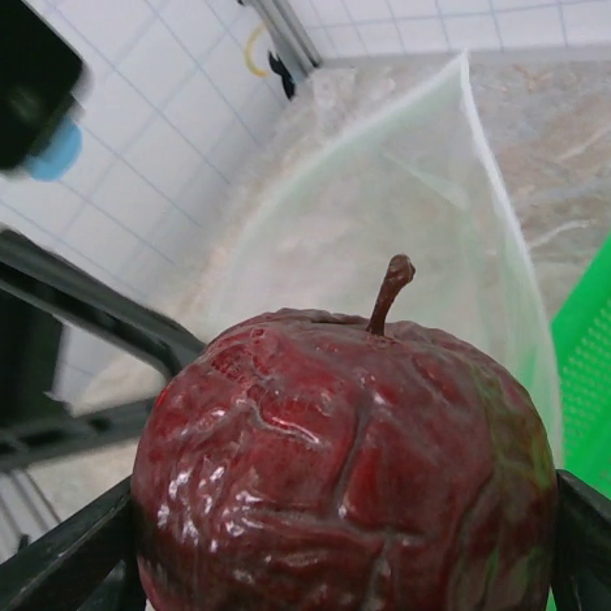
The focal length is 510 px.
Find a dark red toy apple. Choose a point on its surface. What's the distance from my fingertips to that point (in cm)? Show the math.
Where the fingertips would meet: pixel (349, 499), depth ≈ 9.5 cm
Dark red toy apple: pixel (347, 456), depth ≈ 6.8 cm
Ahead = object depth − fingertip depth = 6.8 − 9.5 = -2.7 cm
Right of the fingertips ≈ -0.1 cm
Down from the fingertips ≈ -1.6 cm
Straight-line distance = √(ahead² + right² + down²) = √((-2.7)² + (-0.1)² + (-1.6)²) = 3.1 cm
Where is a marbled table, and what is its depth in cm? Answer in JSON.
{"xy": [594, 117], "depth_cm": 48.6}
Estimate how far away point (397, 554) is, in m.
0.066
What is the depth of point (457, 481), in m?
0.070
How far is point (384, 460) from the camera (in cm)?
6.8
